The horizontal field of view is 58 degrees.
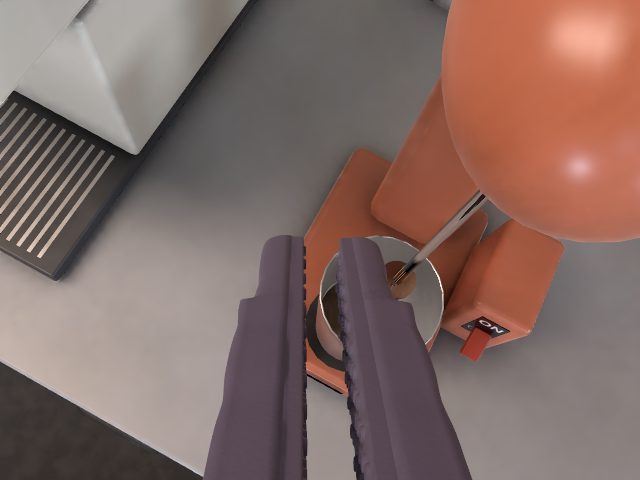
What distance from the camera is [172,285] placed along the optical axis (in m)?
0.603

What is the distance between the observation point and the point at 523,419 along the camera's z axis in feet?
1.973

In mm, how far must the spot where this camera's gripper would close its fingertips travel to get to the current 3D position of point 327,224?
447

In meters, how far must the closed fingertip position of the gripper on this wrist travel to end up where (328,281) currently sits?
0.335

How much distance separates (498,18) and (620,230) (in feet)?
0.190

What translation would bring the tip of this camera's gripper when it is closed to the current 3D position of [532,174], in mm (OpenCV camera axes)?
(49, -22, -33)

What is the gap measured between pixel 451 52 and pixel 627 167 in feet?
0.177

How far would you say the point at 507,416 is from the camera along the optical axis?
60.1 cm

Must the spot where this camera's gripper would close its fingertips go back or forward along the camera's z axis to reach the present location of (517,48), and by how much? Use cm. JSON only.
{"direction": "back", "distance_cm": 3.9}

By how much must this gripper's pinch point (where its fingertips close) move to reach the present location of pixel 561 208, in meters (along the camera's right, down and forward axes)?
(0.057, -0.014, -0.031)

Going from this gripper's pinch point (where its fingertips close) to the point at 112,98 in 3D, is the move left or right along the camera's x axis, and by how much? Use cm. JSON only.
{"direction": "left", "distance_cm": 18.1}

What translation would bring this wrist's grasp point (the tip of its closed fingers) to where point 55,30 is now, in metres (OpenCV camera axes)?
(-0.177, -0.147, 0.221)

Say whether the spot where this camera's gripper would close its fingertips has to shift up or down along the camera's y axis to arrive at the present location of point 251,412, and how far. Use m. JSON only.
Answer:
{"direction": "down", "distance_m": 0.021}

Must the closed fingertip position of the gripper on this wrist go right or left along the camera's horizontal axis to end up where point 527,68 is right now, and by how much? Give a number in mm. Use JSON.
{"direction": "right", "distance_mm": 45}

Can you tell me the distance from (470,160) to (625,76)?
0.043 meters

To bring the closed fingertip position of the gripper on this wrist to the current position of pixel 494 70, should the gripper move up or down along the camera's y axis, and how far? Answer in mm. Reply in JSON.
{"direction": "up", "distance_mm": 46}

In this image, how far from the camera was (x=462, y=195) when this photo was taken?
479mm

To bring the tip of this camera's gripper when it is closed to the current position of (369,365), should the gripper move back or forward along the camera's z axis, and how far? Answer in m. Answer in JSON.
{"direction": "back", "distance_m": 0.060}

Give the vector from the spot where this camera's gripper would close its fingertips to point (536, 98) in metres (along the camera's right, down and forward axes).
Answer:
(0.047, -0.038, -0.041)

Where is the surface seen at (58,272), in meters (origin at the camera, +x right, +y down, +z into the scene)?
(-0.260, 0.032, 0.579)
